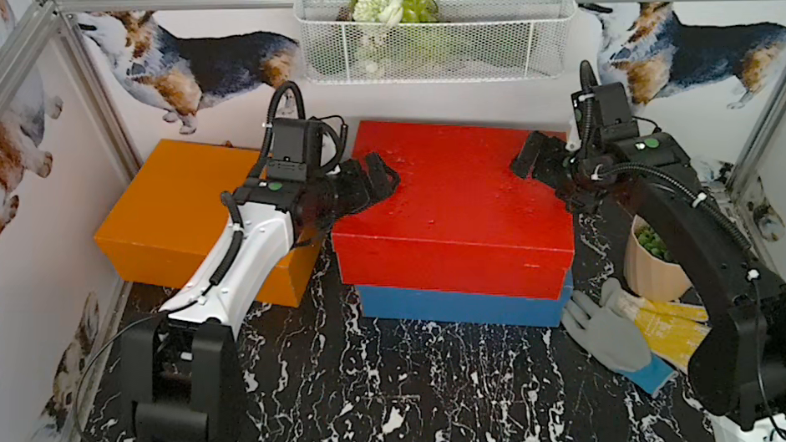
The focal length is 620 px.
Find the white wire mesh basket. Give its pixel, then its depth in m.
(513, 26), 0.857 m
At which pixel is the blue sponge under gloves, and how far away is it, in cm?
(656, 373), 97.4 cm
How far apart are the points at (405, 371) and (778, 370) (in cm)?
54.3
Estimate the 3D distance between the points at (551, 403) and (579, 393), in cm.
4.8
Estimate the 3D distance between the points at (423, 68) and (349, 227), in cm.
26.1
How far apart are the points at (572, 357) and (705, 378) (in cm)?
41.0
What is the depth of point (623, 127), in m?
0.739
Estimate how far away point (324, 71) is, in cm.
91.5
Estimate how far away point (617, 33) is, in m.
1.039
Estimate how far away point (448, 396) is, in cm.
95.7
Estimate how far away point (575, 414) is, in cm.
94.1
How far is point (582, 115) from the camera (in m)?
0.758
